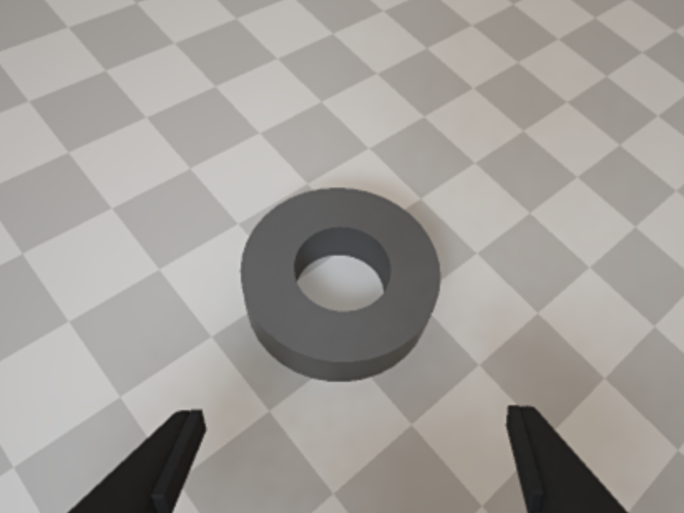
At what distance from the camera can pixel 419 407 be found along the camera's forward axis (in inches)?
7.17

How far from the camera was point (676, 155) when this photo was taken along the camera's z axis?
0.249m

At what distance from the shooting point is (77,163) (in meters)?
0.225

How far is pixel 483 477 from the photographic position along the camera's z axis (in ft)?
0.563

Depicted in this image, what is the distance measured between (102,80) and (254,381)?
5.86 inches

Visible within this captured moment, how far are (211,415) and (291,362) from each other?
29mm

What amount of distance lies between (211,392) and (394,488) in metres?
0.065

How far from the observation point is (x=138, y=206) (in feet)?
0.709

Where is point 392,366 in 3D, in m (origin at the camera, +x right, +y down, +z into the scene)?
(0.017, 0.037, 0.188)

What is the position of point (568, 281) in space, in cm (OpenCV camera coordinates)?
(8.8, 1.0, 21.0)

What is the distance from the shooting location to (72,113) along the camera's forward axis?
0.778 feet

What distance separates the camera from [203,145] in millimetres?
233

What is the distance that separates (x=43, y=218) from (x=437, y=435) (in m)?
0.158

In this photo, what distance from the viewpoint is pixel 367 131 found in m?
0.243

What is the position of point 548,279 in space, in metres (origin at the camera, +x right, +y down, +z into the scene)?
(0.080, 0.009, 0.210)

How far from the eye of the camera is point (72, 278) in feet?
0.655
